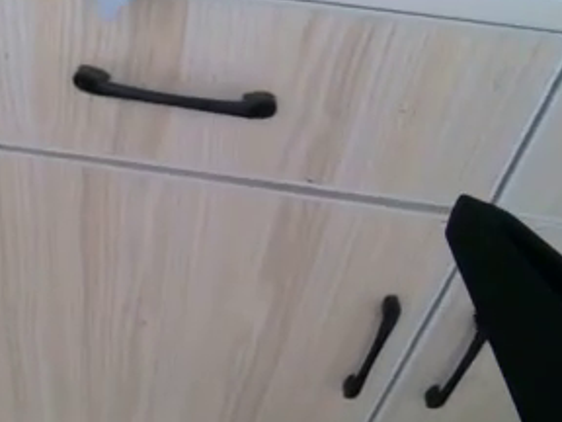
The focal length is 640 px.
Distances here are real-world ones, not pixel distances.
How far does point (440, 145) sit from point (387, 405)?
0.283 meters

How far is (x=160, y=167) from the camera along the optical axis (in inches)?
17.39

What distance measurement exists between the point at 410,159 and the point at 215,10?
0.527ft

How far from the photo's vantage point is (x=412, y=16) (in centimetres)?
38.2

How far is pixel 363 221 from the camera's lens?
0.475m

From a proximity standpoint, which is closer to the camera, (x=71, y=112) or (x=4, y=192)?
(x=71, y=112)

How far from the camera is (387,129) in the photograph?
1.404 ft

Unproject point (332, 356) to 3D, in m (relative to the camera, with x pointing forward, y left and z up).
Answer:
(0.570, -0.043, -0.127)

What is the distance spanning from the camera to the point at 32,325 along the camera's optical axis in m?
0.550

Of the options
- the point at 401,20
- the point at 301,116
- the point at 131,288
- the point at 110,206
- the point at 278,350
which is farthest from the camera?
the point at 278,350

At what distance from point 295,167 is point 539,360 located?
341 mm

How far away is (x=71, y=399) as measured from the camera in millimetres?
621

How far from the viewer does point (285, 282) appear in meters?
0.514

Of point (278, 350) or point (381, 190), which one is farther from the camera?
point (278, 350)

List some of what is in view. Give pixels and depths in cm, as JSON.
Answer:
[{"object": "drawers", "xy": [180, 63], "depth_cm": 39.5}]

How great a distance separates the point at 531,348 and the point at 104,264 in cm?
43.0

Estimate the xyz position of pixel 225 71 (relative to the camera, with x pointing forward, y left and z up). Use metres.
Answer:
(0.399, 0.035, 0.085)

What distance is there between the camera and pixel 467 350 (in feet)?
1.813
